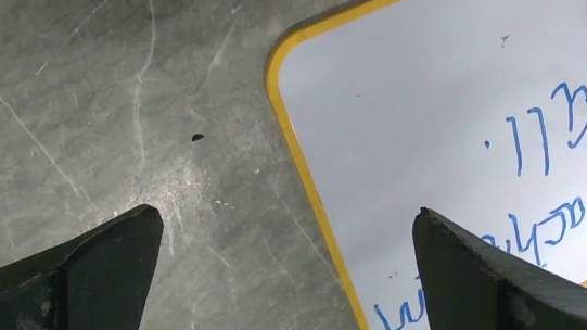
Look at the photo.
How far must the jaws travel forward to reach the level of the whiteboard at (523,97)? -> 5.2 in.
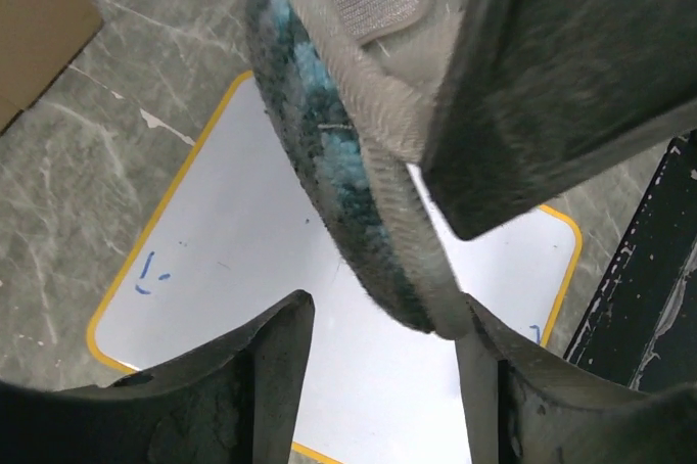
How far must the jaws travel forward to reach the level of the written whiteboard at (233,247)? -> 6.0 in.
